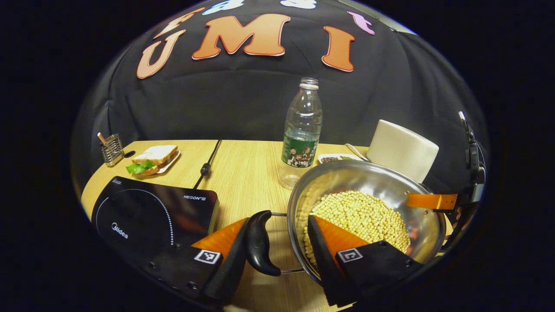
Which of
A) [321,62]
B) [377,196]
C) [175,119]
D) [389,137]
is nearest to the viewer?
[377,196]

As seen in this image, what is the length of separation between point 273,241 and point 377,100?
64.6cm

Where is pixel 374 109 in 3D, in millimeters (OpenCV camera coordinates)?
(414, -232, 450)

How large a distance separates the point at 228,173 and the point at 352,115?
503 millimetres

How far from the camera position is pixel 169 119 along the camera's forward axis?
434mm

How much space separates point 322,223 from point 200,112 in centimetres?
54.5

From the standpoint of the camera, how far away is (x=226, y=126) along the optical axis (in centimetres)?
49.5

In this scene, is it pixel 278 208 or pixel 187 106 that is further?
pixel 187 106

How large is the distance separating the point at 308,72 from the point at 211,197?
502 mm

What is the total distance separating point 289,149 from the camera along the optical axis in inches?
9.17

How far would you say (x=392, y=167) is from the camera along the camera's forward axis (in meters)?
0.28

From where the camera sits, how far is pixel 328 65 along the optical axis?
37.0cm

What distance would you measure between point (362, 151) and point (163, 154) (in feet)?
2.17

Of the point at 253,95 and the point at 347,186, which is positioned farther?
the point at 253,95

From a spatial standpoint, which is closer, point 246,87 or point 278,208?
point 278,208

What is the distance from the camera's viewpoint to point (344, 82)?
0.40 metres

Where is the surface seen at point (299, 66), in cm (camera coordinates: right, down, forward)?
(7.9, -36.3, 38.1)

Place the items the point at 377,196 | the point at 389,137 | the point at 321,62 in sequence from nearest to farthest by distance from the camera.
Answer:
the point at 377,196 → the point at 389,137 → the point at 321,62

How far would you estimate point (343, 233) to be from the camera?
94 mm

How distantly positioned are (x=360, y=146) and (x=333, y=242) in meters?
0.57

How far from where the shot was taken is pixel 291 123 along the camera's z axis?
0.709 ft

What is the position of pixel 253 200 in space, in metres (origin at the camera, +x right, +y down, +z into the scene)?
(-0.043, 0.087, 0.231)

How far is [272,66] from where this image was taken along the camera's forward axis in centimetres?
38.2
